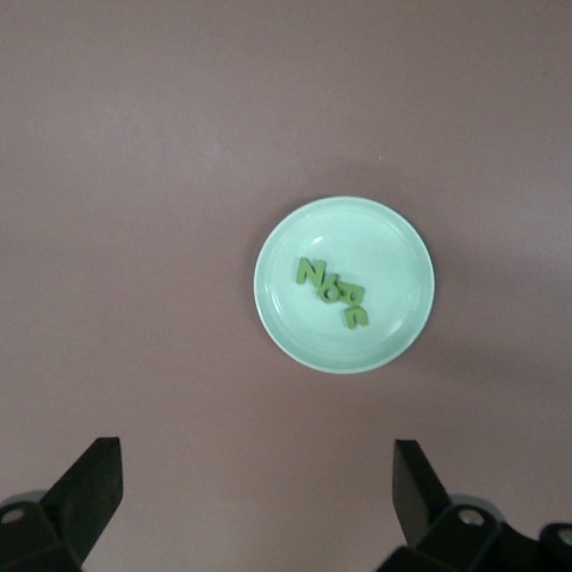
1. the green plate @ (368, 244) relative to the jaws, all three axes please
Roughly 0.103 metres right, 0.083 metres up and 0.367 metres forward.
